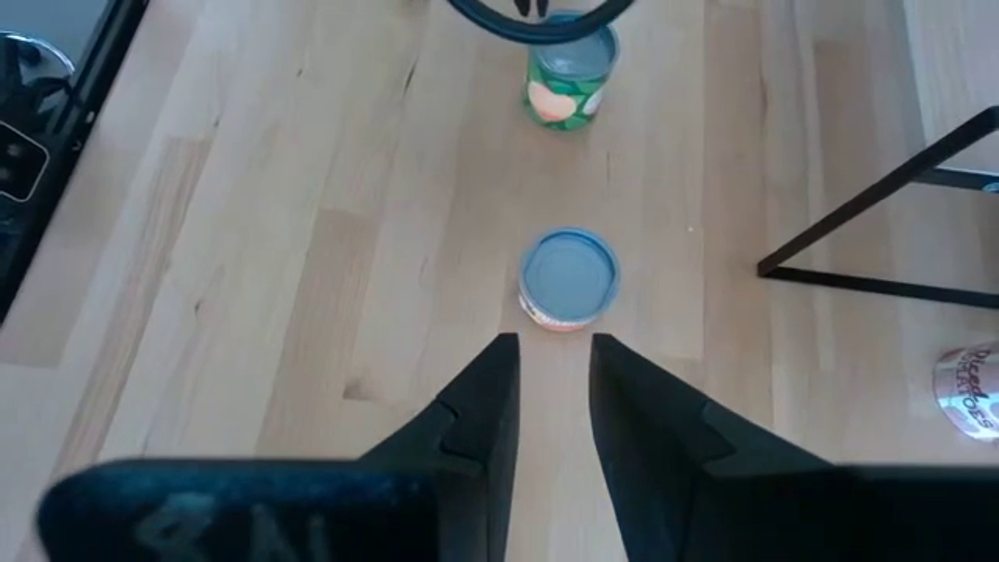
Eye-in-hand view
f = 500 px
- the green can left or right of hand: Right
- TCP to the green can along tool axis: 275mm
